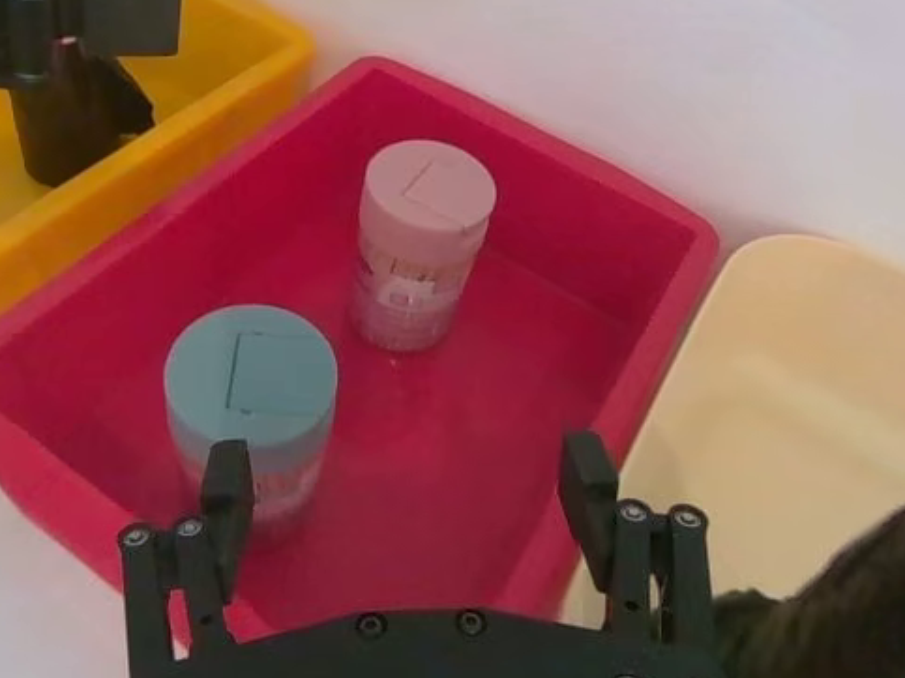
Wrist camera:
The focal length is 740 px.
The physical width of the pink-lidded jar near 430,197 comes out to 1.7 in.
